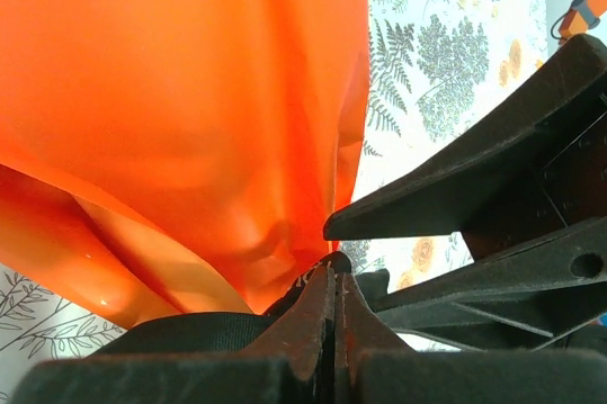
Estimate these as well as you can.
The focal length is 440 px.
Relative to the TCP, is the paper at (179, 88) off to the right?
No
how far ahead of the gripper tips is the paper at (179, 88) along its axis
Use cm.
7.6
